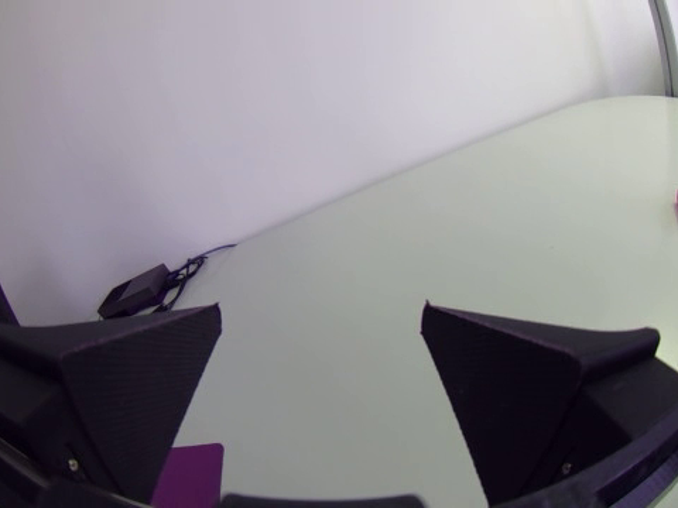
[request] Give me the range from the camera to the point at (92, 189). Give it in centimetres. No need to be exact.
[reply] about 68 cm
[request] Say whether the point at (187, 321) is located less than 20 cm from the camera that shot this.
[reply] yes
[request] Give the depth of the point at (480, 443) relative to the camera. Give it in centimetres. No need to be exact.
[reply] about 7 cm
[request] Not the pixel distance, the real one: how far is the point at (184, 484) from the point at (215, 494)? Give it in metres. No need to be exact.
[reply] about 0.05 m
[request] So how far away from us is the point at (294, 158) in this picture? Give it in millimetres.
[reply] about 718 mm
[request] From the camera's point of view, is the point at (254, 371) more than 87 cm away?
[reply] no
